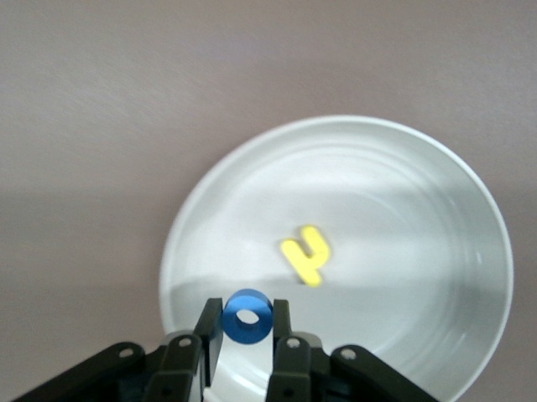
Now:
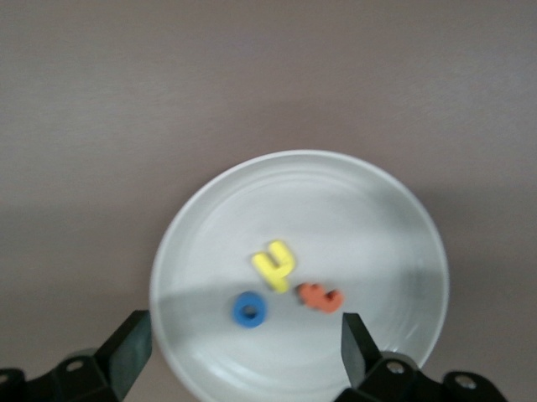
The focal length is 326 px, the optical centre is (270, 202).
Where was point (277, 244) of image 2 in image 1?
[310, 230]
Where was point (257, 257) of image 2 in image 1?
[286, 244]
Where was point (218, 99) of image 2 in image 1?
[250, 56]
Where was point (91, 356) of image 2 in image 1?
on the gripper
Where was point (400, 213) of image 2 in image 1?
[460, 200]
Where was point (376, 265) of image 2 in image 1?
[424, 260]
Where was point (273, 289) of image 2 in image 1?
[303, 282]
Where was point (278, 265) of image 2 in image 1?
[310, 254]
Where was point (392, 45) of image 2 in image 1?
out of view
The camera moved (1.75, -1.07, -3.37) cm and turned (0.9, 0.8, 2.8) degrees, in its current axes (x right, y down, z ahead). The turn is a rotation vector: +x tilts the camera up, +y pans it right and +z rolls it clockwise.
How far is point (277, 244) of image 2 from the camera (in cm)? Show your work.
Match in image 1: (310, 230)
Lens distortion: small
Without the rotation = (310, 230) rotated by (-0.9, -0.8, -2.8) degrees = (307, 233)
Parallax in x = 307 - 277 = 30 px
Pixels from centre = 307 - 270 = 37 px
Depth = (focal length · move right - pixels from centre · move ahead) / parallax = (326 · 1.75 - 37 · (-3.37)) / 30 = (570.5 - (-124.69)) / 30 = 695.19 / 30 = 23.2 cm
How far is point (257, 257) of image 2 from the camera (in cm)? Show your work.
Match in image 1: (286, 244)
Lens distortion: small
Without the rotation = (286, 244) rotated by (-0.9, -0.8, -2.8) degrees = (284, 248)
Parallax in x = 284 - 257 = 27 px
Pixels from centre = 284 - 270 = 14 px
Depth = (focal length · move right - pixels from centre · move ahead) / parallax = (326 · 1.75 - 14 · (-3.37)) / 27 = (570.5 - (-47.18)) / 27 = 617.68 / 27 = 22.9 cm
